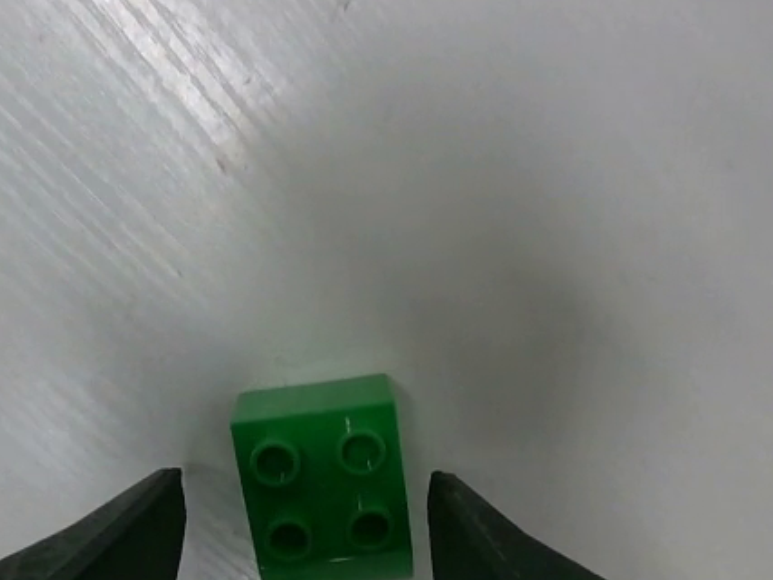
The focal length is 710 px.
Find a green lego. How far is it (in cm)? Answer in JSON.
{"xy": [317, 446], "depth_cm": 13.4}
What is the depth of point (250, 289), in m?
0.143
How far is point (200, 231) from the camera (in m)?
0.139
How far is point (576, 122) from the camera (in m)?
0.134
